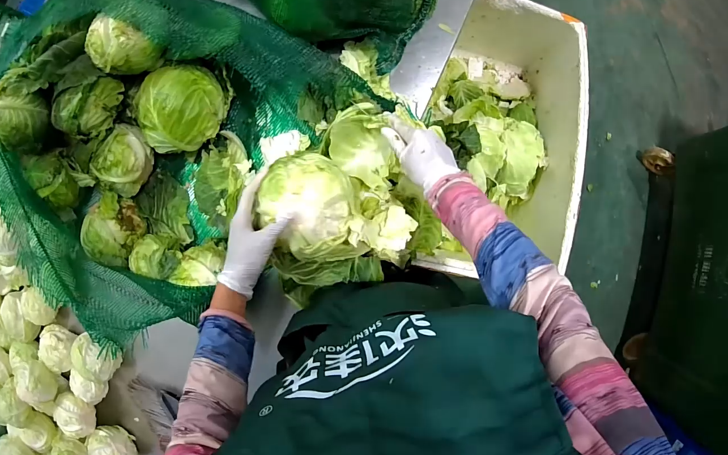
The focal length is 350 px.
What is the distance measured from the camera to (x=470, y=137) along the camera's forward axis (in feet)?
2.407

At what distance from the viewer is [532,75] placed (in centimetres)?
94.0

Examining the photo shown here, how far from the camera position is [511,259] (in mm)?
349

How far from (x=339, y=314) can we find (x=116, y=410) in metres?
0.672

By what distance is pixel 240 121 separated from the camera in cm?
57.4

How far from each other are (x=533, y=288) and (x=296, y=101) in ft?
1.520

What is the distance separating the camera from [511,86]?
98.3 cm

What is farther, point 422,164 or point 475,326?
point 422,164

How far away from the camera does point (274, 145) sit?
562 mm

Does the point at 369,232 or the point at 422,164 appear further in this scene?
the point at 369,232

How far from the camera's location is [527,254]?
337mm

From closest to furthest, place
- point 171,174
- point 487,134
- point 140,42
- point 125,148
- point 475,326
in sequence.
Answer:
point 475,326 → point 140,42 → point 125,148 → point 171,174 → point 487,134

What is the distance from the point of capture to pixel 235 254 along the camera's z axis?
0.418 meters

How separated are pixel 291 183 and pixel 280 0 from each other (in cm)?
28.9

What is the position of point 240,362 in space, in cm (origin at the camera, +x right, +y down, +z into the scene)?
(-15.0, 17.0, 39.0)

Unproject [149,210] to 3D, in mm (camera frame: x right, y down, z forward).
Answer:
(-412, -29, 580)

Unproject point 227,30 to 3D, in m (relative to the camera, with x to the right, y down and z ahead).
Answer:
(-0.185, -0.275, 0.401)

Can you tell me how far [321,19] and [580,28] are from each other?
0.660 metres

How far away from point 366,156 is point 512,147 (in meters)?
0.422

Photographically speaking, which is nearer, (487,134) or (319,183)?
(319,183)

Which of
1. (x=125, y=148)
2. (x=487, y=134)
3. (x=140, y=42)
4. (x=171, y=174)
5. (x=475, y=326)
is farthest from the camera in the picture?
(x=487, y=134)

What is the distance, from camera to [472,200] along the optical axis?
403 mm

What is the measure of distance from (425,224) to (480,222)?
0.292m
